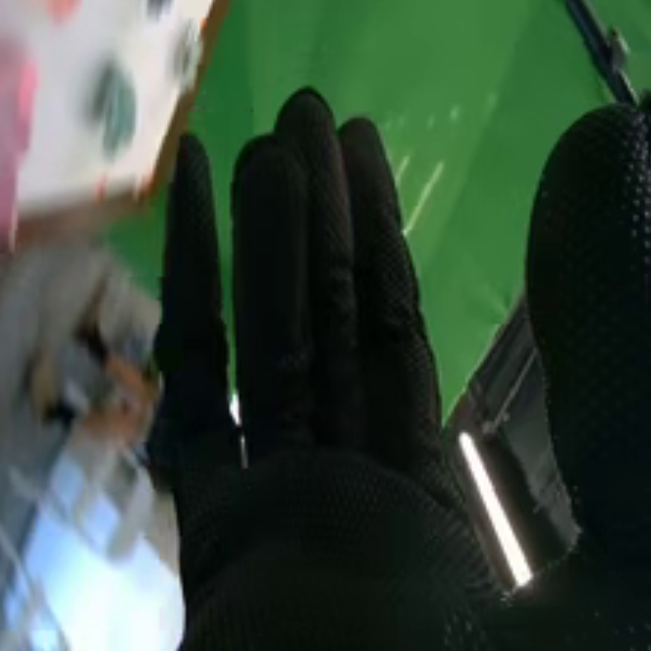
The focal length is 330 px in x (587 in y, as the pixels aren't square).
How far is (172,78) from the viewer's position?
0.385 metres

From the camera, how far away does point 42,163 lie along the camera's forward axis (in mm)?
267

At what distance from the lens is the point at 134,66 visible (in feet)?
1.038

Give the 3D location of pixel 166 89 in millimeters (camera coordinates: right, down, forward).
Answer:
(-185, -154, 384)

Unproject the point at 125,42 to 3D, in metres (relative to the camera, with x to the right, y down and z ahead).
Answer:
(-0.179, -0.142, 0.294)

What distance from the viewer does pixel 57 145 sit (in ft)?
0.895

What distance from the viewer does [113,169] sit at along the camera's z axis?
0.355 m

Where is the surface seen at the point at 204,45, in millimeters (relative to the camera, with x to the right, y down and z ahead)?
(-158, -206, 432)

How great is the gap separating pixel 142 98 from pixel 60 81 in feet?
0.345

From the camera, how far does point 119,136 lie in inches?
11.80

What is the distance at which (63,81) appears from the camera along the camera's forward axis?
0.252 m

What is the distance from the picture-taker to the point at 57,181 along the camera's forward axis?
28.9 cm

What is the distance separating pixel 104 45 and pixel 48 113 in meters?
0.053

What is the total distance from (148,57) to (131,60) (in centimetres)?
2.5

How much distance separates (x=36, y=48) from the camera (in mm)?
223
